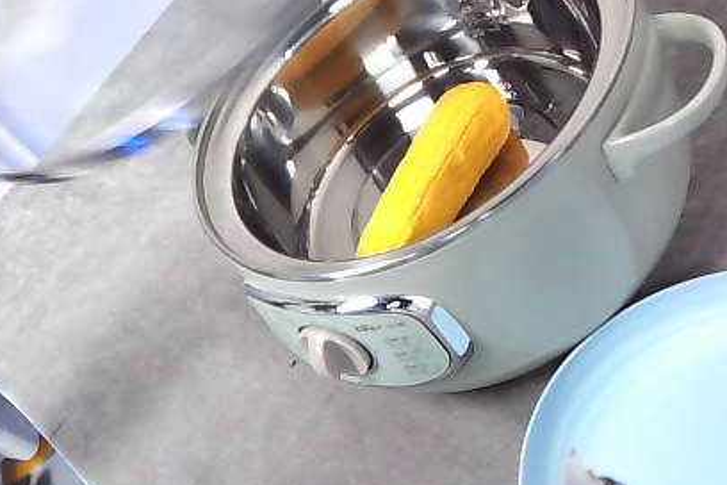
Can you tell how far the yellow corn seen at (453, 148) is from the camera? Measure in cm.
Approximately 42.7 cm.
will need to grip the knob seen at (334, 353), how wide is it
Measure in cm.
3.8 cm wide.
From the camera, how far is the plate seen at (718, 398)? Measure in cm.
Maybe 37.1 cm.
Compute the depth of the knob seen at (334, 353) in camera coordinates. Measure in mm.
396 mm.
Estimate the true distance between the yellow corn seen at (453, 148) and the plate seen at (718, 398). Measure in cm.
Roughly 17.9 cm.
